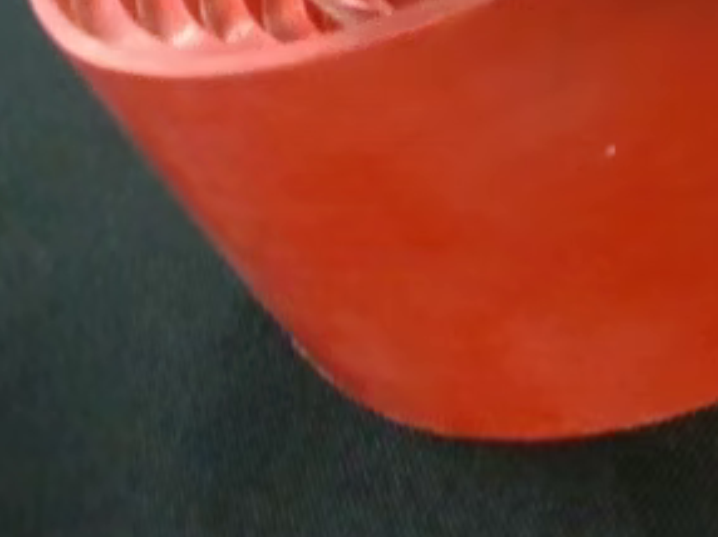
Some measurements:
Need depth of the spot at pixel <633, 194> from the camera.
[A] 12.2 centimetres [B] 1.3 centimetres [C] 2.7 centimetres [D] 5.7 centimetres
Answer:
A
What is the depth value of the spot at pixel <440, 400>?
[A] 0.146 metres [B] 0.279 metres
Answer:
A
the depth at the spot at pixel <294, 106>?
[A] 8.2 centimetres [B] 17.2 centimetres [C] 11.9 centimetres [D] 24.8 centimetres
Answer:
C
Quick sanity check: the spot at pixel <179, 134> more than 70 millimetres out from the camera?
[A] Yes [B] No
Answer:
A
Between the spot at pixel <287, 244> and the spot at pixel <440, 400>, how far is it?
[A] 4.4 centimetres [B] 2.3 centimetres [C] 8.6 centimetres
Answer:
B
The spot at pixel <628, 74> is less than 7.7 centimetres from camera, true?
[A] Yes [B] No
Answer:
B
